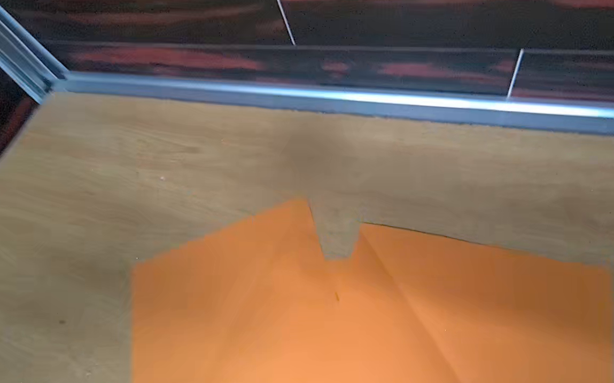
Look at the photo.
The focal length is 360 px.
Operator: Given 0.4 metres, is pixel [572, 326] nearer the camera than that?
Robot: Yes.
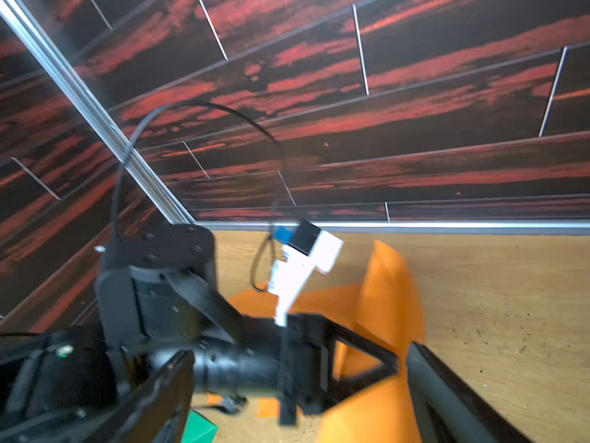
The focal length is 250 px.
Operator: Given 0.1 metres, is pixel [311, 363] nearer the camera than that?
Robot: No.
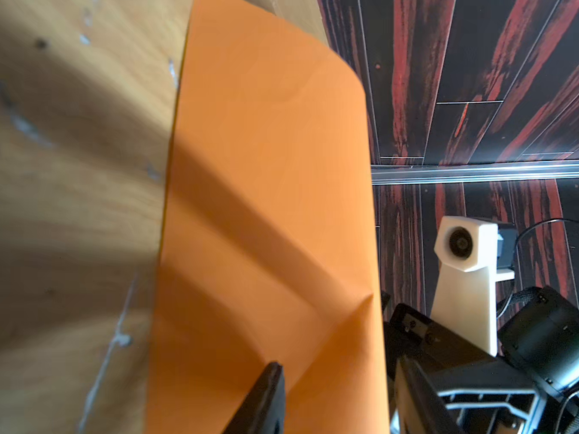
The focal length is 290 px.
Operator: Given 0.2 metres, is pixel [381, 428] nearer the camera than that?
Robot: Yes.
